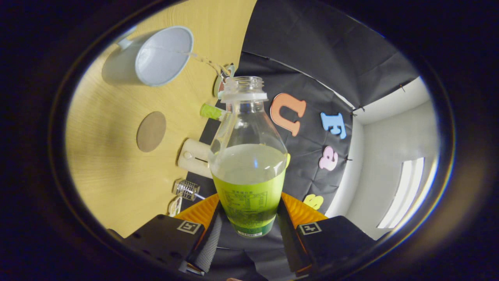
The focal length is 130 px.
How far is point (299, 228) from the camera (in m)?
0.062
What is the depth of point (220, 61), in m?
0.471
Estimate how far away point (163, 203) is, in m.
0.425
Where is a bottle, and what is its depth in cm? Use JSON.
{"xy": [248, 152], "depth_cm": 8.2}
